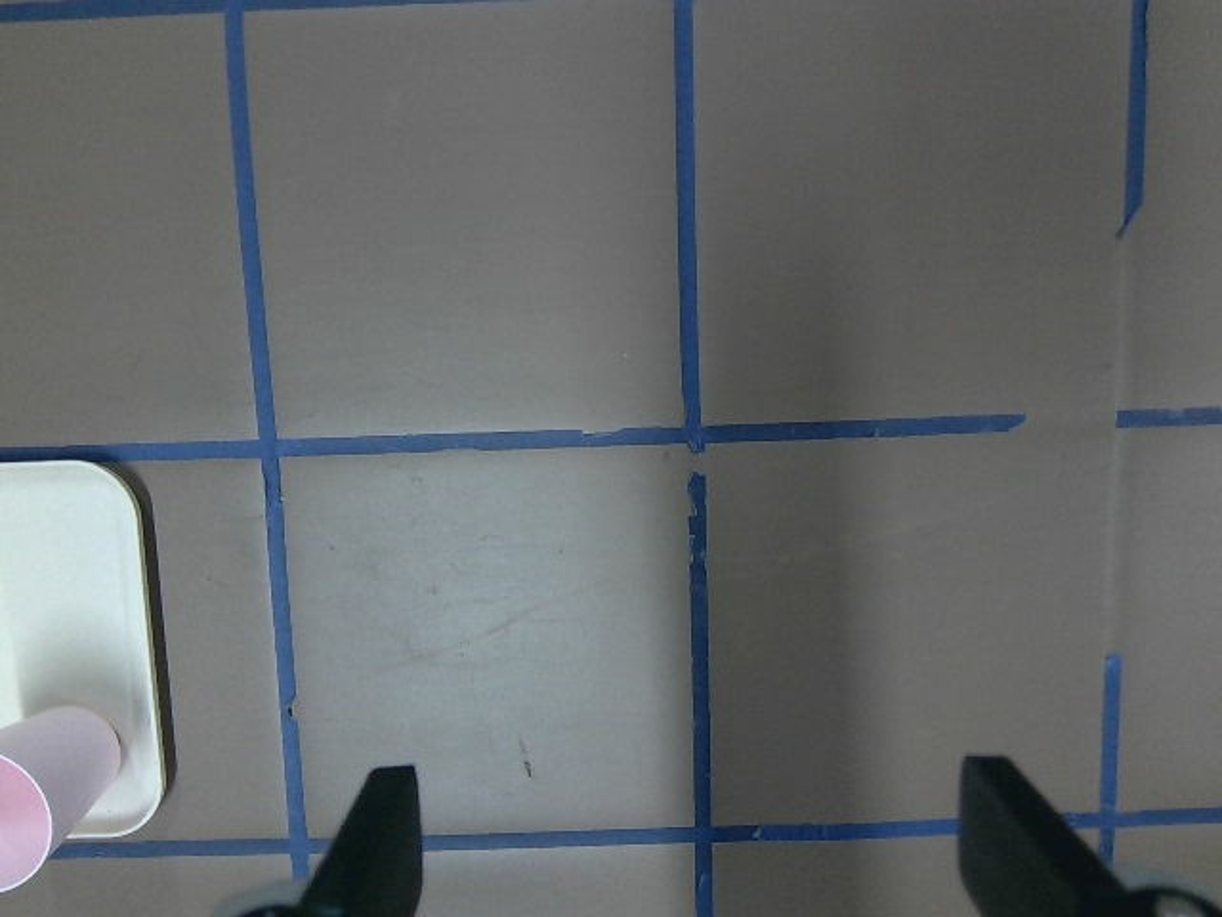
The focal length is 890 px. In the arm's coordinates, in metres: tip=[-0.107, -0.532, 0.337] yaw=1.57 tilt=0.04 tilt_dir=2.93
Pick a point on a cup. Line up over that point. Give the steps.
Cup: pixel (58, 753)
Going straight down, the gripper lands at: (638, 516)
Gap right in the image ≈ -0.307 m
Gap up in the image ≈ -0.112 m
Image right, in the arm's axes = (cos(yaw), sin(yaw)) = (cos(1.57), sin(1.57)) = (0.001, 1.000)
Image up, in the arm's axes = (-sin(yaw), cos(yaw)) = (-1.000, 0.001)
Move = gap right × image right + gap up × image up = -0.307 × (0.001, 1.000) + (-0.112) × (-1.000, 0.001) = (0.112, -0.307) m
New position = tip + move = (-0.107, -0.532) + (0.112, -0.307) = (0.005, -0.839) m
Distance to move = √(0.112² + (-0.307)²) = 0.327 m
Lined up already (within 0.02 m)? 0.327 ≥ 0.02, so no
